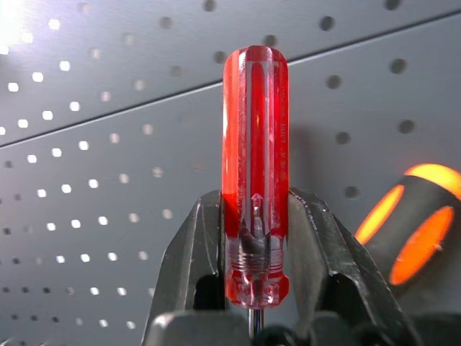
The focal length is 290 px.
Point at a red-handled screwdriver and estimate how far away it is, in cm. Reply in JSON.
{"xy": [255, 187], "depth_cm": 9.2}
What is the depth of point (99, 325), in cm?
18.6
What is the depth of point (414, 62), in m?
0.11
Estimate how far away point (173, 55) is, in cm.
14.3
